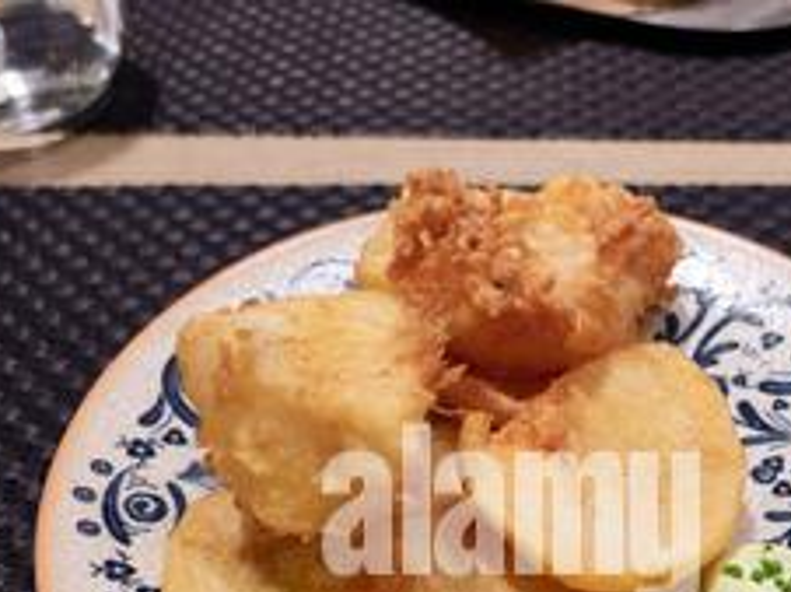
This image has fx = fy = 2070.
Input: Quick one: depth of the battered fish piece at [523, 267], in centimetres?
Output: Approx. 52.2 cm.
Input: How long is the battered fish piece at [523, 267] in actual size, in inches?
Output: Approx. 3.1 in.
